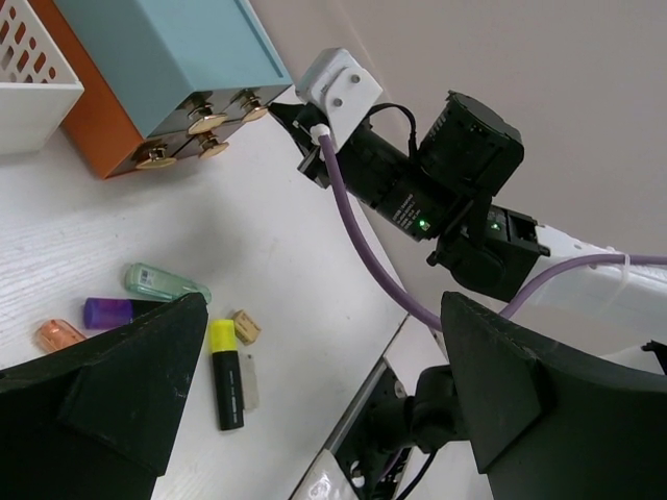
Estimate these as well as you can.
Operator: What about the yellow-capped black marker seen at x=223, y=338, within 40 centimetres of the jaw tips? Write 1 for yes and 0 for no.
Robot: 1
